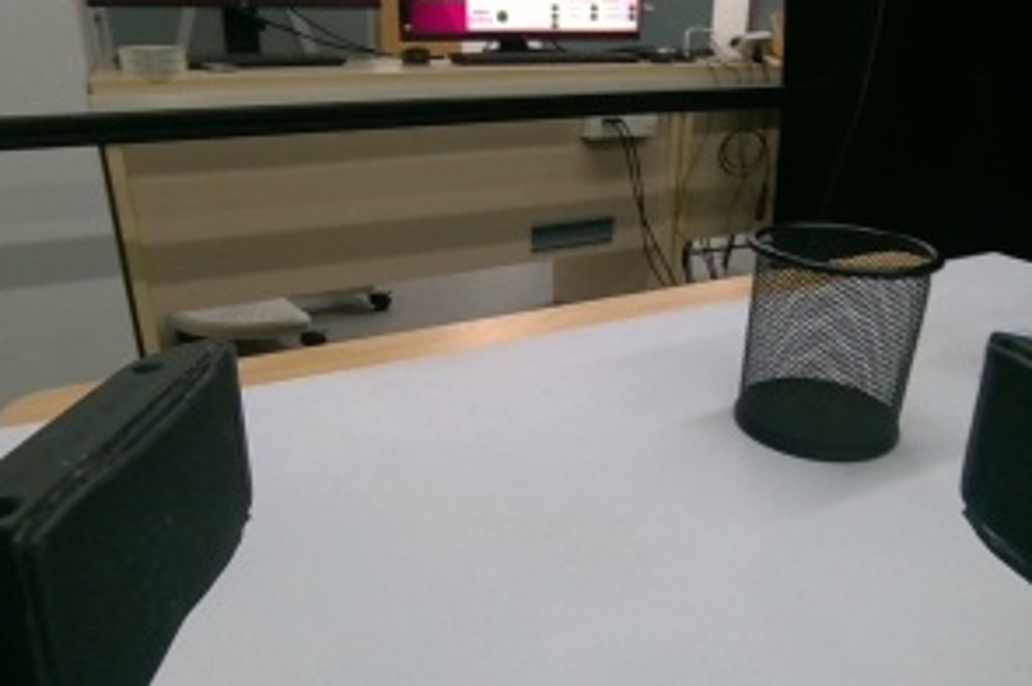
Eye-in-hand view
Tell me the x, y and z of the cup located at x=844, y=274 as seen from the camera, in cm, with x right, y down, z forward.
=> [14.2, -1.9, 33.4]
